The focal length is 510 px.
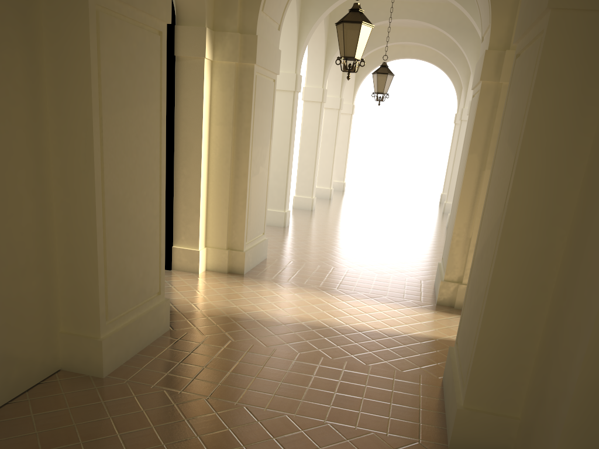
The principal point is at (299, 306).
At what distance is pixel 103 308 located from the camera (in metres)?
5.20

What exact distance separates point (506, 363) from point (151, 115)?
4365 millimetres

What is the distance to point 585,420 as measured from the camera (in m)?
3.35

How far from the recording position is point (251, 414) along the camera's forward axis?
16.1 feet

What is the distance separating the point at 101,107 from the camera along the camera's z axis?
4.66 m

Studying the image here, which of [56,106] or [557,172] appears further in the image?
[56,106]

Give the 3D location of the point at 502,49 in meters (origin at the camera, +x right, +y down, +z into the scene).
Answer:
(3.00, -3.78, 7.56)

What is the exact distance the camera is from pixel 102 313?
5190 millimetres

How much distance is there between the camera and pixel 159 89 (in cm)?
565

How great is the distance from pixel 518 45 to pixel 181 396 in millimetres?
4641

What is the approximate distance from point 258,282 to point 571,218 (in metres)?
5.90

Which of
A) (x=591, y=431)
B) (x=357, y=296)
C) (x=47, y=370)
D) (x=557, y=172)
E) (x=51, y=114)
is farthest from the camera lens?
(x=357, y=296)

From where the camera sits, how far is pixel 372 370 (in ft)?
20.0

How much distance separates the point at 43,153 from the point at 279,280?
5150 mm

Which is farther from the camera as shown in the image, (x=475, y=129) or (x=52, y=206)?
(x=475, y=129)

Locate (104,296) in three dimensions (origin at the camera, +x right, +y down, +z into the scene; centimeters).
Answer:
(-197, -10, 518)

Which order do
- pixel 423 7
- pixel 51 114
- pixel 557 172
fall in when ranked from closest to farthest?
pixel 557 172, pixel 51 114, pixel 423 7

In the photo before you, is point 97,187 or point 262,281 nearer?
point 97,187

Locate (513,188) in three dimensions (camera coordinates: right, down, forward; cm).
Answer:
(165, -91, 395)

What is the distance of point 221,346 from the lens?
6342 mm

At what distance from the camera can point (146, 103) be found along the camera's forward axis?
5378mm

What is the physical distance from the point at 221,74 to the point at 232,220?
2424 millimetres

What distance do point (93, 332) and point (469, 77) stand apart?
1850 cm
